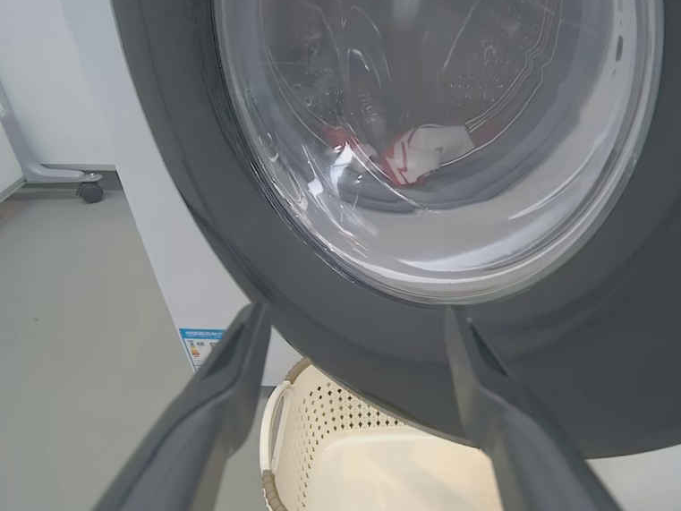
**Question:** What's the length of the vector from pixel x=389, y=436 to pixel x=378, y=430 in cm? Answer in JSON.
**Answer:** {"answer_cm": 1.7}

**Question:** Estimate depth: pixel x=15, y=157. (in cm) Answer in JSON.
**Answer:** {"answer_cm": 109.1}

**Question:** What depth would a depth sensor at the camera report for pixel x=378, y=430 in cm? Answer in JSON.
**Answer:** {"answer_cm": 53.4}

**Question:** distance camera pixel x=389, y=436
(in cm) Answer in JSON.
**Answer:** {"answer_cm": 53.4}

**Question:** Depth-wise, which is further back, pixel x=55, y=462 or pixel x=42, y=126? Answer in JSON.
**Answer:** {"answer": "pixel x=42, y=126"}

